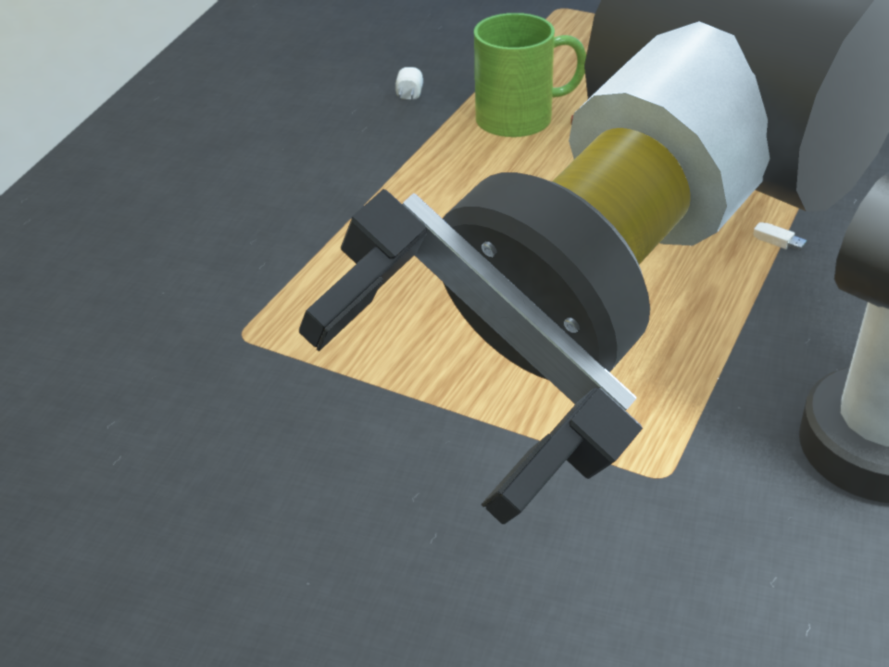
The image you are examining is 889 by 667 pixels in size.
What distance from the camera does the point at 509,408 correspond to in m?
0.852

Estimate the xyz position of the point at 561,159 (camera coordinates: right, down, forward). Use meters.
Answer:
(0.115, -0.171, 1.115)

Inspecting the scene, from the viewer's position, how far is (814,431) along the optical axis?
0.781 metres

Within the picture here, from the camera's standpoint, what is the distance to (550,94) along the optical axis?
1.145 meters

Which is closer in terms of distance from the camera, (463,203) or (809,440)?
(463,203)

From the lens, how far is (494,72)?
43.66 inches

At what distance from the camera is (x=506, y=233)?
334 millimetres

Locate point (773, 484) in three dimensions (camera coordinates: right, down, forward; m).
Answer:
(0.229, 0.105, 0.786)

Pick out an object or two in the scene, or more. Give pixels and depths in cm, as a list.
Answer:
- mug [519, 73]: 110.4 cm

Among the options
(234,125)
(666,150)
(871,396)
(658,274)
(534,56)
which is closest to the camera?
(666,150)

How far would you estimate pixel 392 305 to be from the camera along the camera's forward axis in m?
0.950

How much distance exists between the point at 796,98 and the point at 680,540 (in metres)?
0.441

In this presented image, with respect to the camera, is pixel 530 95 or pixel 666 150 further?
pixel 530 95

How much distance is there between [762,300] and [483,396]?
258 millimetres

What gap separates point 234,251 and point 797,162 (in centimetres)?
70.8

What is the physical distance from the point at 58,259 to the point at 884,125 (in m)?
0.781

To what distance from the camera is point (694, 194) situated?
1.247 ft

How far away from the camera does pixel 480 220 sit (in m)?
0.340
